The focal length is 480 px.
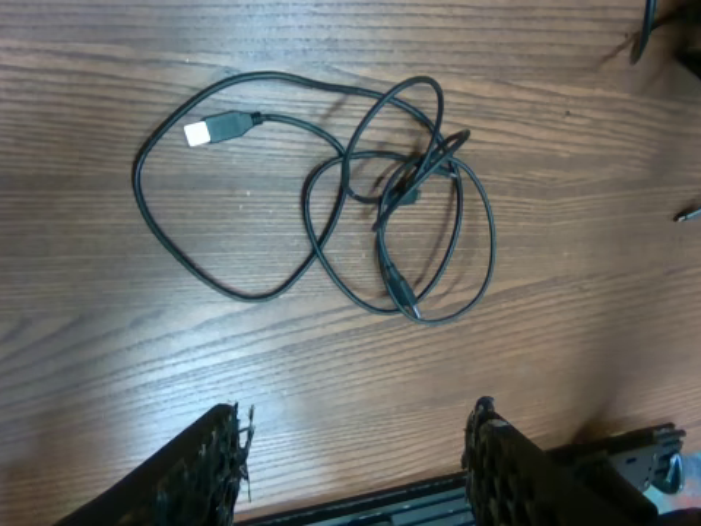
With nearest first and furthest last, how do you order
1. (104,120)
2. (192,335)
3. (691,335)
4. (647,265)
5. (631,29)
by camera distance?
1. (104,120)
2. (192,335)
3. (631,29)
4. (647,265)
5. (691,335)

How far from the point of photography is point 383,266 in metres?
0.354

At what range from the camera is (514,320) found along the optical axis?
0.432 m

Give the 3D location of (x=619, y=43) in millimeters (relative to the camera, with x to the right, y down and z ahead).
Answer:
(217, -177, 373)

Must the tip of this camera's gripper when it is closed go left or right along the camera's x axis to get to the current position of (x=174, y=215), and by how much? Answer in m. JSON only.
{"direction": "left", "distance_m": 0.115}

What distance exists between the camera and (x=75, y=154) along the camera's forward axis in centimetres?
28.2

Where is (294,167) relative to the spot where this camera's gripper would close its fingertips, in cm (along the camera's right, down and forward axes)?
(-3.9, -9.9, 23.0)

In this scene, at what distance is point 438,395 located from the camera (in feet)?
1.419

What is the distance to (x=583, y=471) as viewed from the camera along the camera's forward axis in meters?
0.476

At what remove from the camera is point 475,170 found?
36.9 cm

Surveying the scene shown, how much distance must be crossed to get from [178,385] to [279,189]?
16.2cm

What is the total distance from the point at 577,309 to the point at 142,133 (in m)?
0.402

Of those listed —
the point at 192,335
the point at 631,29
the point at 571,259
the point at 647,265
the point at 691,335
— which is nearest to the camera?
the point at 192,335

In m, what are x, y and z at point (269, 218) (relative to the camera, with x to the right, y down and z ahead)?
(-0.056, -0.031, 0.331)

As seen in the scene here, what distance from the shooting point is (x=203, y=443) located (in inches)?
2.99

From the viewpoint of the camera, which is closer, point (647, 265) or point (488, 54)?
point (488, 54)

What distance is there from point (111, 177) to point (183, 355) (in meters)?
0.132

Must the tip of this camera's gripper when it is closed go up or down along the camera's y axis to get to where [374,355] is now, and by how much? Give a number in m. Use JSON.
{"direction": "down", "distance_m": 0.044}

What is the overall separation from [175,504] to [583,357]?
1.617ft

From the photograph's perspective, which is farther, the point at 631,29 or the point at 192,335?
the point at 631,29

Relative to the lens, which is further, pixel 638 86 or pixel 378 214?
pixel 638 86

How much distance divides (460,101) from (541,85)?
0.234 feet

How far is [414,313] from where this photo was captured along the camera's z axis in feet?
1.205

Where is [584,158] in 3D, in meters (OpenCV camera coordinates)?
(0.200, -0.089, 0.398)

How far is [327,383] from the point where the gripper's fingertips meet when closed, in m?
0.303

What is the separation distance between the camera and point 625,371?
1.665 feet

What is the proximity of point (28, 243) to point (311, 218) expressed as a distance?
6.94 inches
